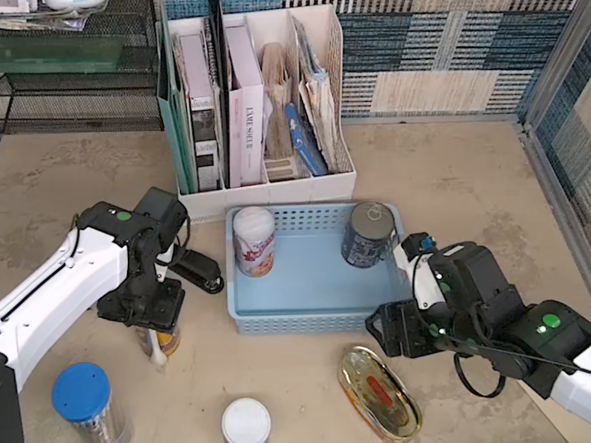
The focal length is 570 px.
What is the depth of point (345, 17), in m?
1.08
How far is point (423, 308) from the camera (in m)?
0.71
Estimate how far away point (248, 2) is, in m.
1.05
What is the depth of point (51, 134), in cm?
125.0
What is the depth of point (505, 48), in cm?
114.0
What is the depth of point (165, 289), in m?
0.77
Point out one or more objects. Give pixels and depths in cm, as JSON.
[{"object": "small orange can white lid", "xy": [245, 423], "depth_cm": 77.8}, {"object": "black wire shelf rack", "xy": [87, 62], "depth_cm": 95.7}, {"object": "green folder", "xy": [170, 105], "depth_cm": 84.3}, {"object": "pink book", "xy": [246, 159], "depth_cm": 104.7}, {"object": "green cutting mat", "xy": [78, 55], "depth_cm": 103.1}]
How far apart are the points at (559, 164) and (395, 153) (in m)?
0.34
